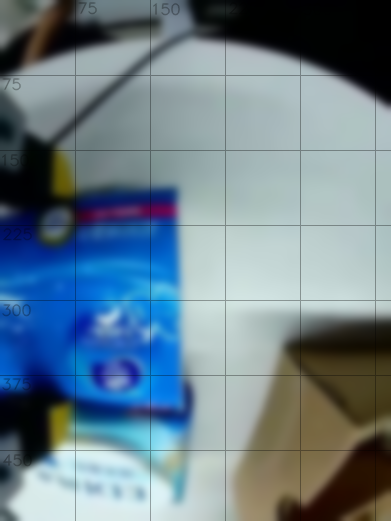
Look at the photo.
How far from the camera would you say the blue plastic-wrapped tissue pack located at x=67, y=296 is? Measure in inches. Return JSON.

{"estimate_in": 3}

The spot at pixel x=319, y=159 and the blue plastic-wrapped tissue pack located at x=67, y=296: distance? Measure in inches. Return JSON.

{"estimate_in": 7}

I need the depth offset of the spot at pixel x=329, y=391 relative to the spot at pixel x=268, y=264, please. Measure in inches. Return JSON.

{"estimate_in": -2}

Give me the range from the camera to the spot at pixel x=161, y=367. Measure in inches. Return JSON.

{"estimate_in": 3}

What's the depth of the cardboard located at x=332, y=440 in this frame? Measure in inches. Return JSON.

{"estimate_in": 3}

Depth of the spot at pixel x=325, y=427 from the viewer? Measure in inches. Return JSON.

{"estimate_in": 3}

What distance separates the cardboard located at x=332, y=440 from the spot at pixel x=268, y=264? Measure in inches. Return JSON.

{"estimate_in": 4}

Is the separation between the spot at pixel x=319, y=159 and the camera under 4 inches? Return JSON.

{"estimate": false}

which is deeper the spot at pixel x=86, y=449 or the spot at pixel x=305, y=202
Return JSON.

{"estimate": "spot at pixel x=305, y=202"}

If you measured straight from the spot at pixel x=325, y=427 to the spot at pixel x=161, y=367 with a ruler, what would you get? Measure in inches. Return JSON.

{"estimate_in": 3}

